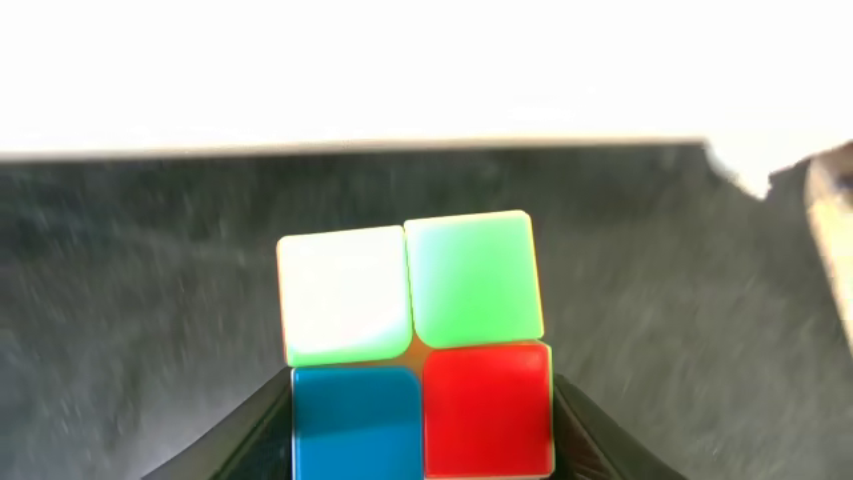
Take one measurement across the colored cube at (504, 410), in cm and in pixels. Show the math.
Real size: about 2.3 cm
Opposite edges: (424, 412), (551, 409)
Size in pixels = sqrt((551 - 424)^2 + (412 - 409)^2) = 127 px
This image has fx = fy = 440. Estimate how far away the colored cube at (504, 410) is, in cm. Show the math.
Distance = focal length * real size / size in pixels = 440 * 2.3 / 127 = 8.0 cm
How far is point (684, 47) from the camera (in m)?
0.217
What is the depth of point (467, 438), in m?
0.072
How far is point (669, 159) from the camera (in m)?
0.297
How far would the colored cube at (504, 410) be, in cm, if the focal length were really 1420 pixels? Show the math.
Distance = focal length * real size / size in pixels = 1420 * 2.3 / 127 = 25.7 cm
